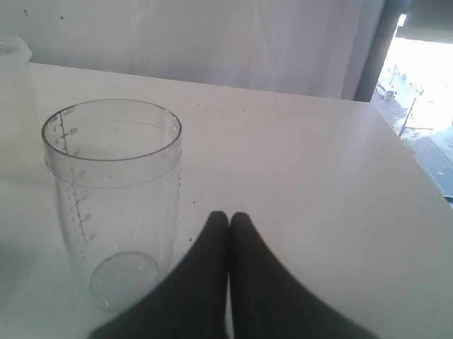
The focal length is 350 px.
Query: In the left-right direction, how far is the measuring cup at (114, 148) from the fingers? Use centimetres.
Result: 8 centimeters to the left
Query: What's the approach-axis offset to the measuring cup at (114, 148) from the fingertips? Use centimetres.
Result: roughly 15 centimeters
